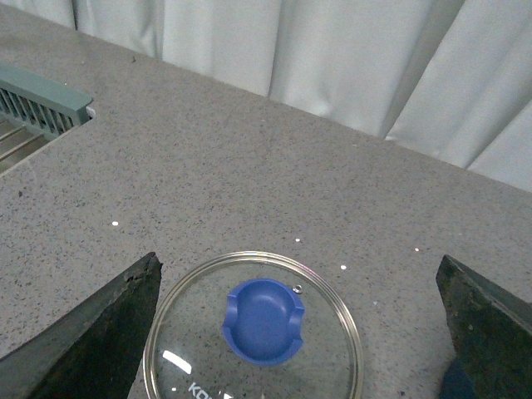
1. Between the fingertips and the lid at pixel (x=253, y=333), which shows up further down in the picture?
the lid at pixel (x=253, y=333)
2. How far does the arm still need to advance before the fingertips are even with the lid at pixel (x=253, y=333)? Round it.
7 centimetres
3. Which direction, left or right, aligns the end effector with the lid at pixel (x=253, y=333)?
left
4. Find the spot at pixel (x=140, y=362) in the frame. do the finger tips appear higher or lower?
higher
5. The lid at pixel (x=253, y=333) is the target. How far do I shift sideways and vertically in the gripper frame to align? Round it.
2 centimetres left, 12 centimetres down
